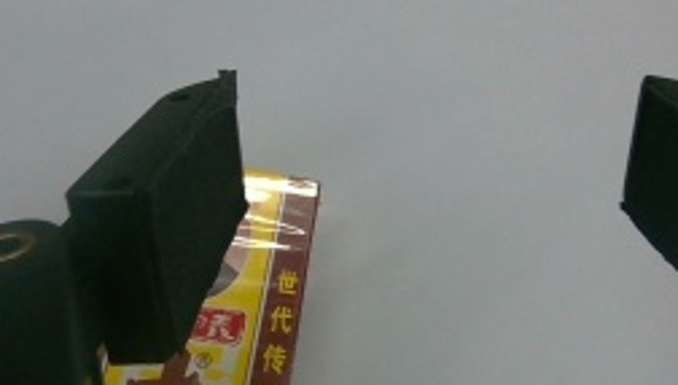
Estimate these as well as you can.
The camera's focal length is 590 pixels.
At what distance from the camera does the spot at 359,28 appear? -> 25.5cm
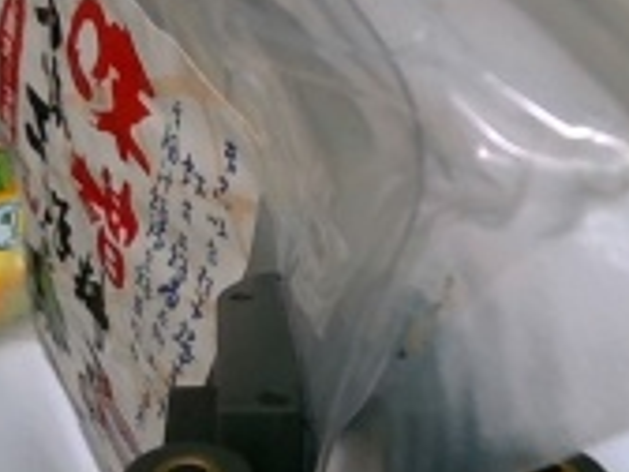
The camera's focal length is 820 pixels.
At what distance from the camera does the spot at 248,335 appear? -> 8.9cm
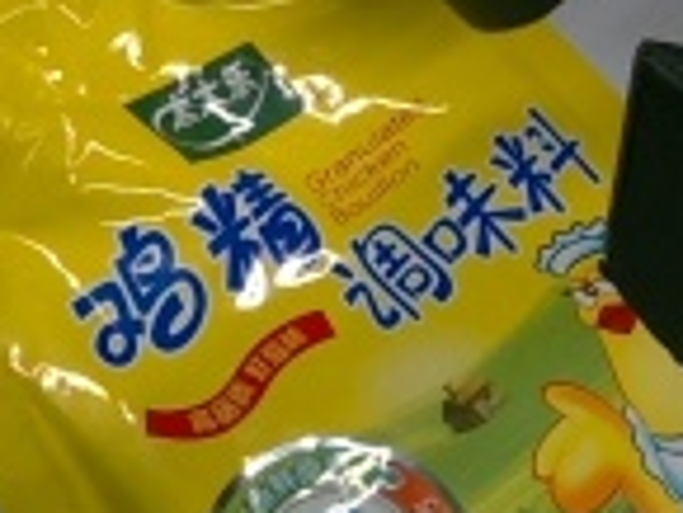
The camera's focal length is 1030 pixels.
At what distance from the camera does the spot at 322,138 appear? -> 19.6cm
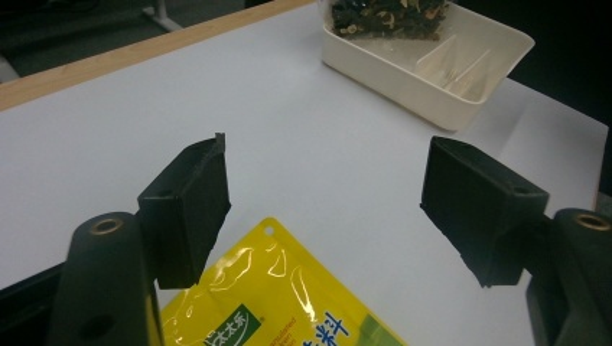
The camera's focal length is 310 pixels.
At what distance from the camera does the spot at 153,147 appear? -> 29.9cm
